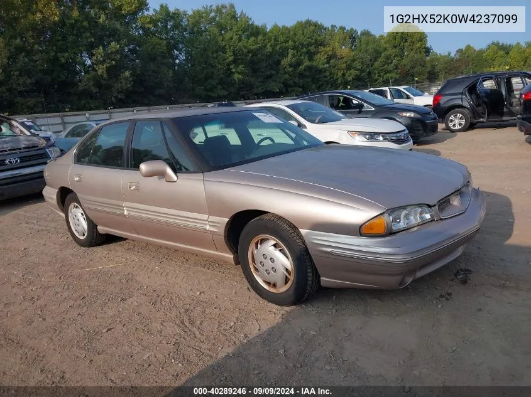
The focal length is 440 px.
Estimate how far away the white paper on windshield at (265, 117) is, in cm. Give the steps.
Endpoints: (252, 113), (282, 121)
Real size: about 32.0 cm
Size in the image = sqrt((282 - 252)^2 + (121 - 113)^2) = 31 px
Distance from the camera = focal length * real size / size in the image = 440 * 32.0 / 31 = 454.2 cm
